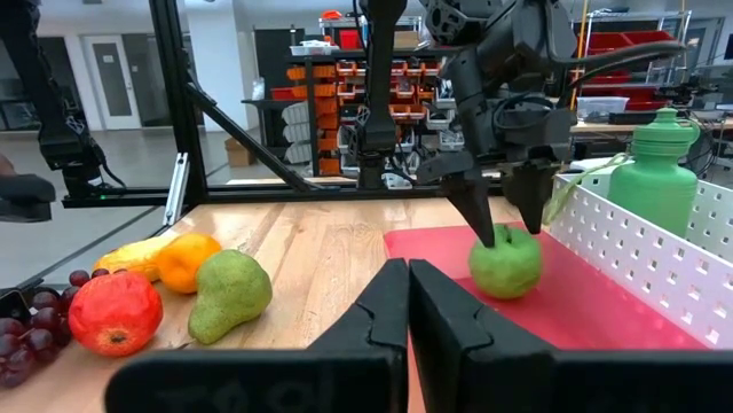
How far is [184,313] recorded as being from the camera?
412 millimetres

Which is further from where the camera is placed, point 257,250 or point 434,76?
point 434,76

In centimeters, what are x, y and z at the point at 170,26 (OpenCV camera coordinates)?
(-36.8, -32.9, 66.8)

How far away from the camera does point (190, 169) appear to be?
0.75m

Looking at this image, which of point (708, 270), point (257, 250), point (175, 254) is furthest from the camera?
point (257, 250)

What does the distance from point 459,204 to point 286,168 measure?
1.571ft

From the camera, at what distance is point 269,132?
3.08 meters

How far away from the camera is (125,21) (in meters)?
4.27

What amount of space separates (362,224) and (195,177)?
37.5cm

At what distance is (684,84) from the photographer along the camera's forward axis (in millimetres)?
2582

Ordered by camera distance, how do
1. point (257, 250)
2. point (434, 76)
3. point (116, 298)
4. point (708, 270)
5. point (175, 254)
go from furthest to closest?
point (434, 76)
point (257, 250)
point (175, 254)
point (116, 298)
point (708, 270)

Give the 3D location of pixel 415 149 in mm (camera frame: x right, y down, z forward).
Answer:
(268, -345, 2231)

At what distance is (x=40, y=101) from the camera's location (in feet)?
2.29

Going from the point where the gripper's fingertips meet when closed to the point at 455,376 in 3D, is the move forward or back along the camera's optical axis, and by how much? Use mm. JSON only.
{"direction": "back", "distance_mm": 47}

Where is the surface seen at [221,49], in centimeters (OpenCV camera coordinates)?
(-160.3, -167.9, 391.9)

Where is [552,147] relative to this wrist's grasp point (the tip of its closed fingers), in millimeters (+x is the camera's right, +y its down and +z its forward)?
(159, -74, 232)

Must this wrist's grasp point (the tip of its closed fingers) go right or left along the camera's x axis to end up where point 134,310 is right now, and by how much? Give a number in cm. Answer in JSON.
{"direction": "left", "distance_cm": 22.8}

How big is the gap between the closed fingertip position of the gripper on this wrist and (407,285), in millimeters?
25

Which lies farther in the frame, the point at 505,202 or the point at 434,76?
the point at 434,76

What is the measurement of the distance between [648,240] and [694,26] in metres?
4.85

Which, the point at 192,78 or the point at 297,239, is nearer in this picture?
the point at 297,239

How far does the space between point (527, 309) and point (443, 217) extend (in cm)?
28.9

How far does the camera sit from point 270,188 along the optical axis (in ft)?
2.62

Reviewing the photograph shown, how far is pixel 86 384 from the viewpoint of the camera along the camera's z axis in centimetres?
32.1

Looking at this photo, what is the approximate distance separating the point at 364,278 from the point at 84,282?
30.9 centimetres

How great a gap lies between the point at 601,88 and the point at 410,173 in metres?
3.53

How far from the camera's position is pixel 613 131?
2048 mm
